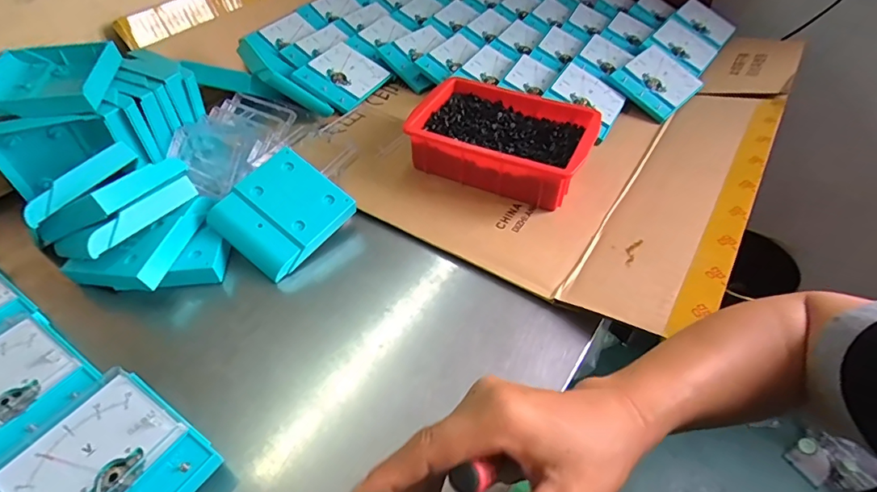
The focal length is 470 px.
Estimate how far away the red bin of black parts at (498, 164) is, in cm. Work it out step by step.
Edge pixels: (412, 110), (583, 163)
True size ≈ 21.6 cm
Size in the image = √((583 - 412)² + (163 - 110)²) = 179 px
Distance = focal length × true size / size in the image = 470 × 21.6 / 179 = 56.7 cm
